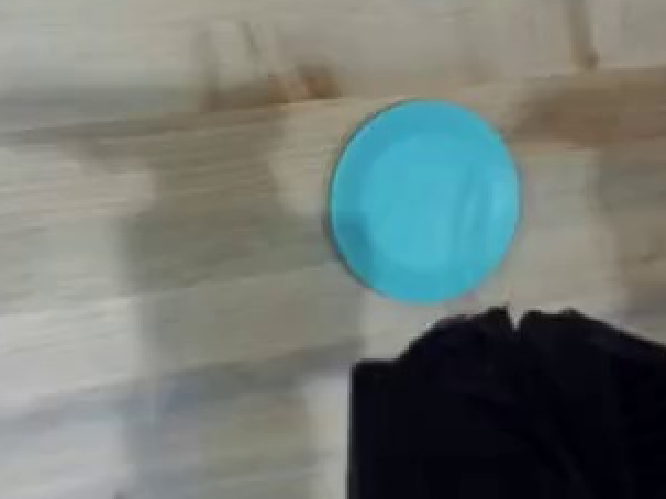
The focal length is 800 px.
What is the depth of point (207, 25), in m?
0.425
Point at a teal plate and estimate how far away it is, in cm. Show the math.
Pixel: (423, 196)
Edge pixels: (425, 102), (425, 302)
Size in pixels = 302 - 102 = 200 px
True size ≈ 11.5 cm
Distance = focal length × true size / size in pixels = 800 × 11.5 / 200 = 46.0 cm
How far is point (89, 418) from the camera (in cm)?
42.9
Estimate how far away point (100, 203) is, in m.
0.419
